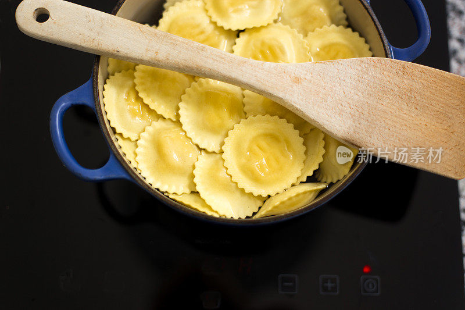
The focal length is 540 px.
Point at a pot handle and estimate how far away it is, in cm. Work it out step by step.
Location: (63, 147)
Opposite edges: (63, 96), (99, 181)
Apparent span = sqrt((99 - 63)**2 + (181 - 96)**2) = 92 px
Actual span ~ 6.5 cm
Depth = focal length * actual span / apparent span = 540 * 6.5 / 92 = 38.2 cm
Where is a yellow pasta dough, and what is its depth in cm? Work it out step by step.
Location: (264, 155)
Opposite edges: (225, 139), (301, 170)
Apparent span = sqrt((301 - 225)**2 + (170 - 139)**2) = 82 px
Actual span ~ 6.3 cm
Depth = focal length * actual span / apparent span = 540 * 6.3 / 82 = 41.5 cm
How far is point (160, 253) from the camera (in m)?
0.430
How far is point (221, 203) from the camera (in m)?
0.404
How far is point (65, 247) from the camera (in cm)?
43.4
